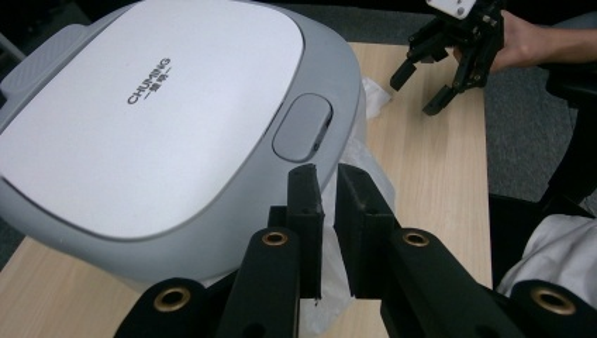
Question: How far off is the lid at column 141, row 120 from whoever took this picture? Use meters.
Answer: ~0.164 m

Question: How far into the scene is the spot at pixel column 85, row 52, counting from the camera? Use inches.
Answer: ~7.9 in

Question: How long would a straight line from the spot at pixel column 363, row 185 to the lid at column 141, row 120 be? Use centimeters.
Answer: ~13.1 cm

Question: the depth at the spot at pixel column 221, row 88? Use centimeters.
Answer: ~17.0 cm

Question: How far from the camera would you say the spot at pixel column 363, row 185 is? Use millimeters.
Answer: ~89 mm

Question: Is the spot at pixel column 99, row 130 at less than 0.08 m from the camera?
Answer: no

